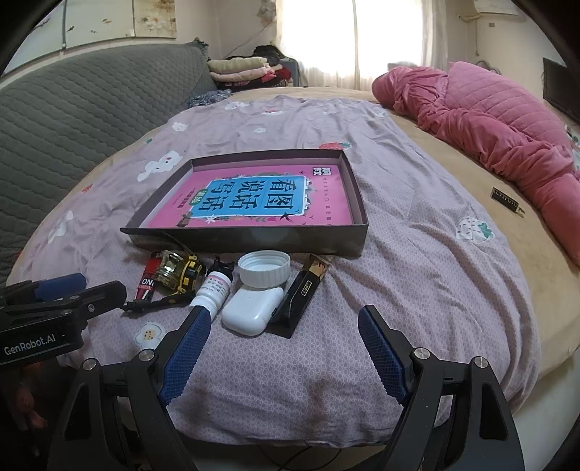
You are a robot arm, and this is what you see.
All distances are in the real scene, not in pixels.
As the crow flies, point (154,371) to point (463,226) is 0.38 m.
Given point (173,230) and point (154,371), the farther one from the lens is point (173,230).
Point (214,361) appears at a camera distance of 0.16 m.
The depth of point (415,86) is 0.62 m.
